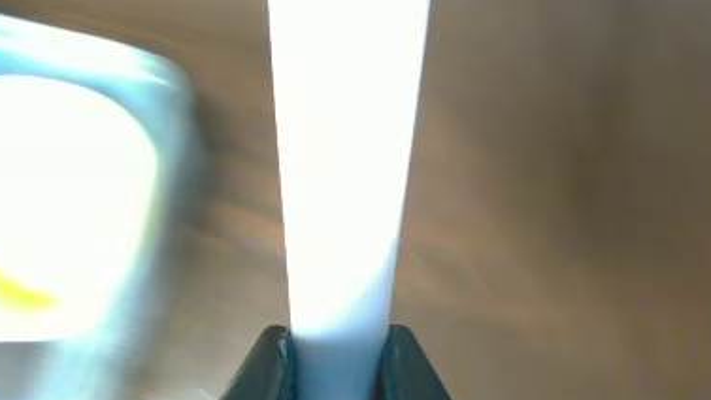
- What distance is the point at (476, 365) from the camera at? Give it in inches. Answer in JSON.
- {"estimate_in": 12.3}
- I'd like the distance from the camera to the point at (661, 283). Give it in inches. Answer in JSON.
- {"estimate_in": 12.6}
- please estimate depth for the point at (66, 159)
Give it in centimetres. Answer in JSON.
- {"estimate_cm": 28.1}
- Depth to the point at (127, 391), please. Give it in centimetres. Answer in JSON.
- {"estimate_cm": 31.2}
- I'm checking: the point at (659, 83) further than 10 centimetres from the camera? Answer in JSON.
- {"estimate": true}
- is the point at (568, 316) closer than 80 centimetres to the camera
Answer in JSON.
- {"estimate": true}
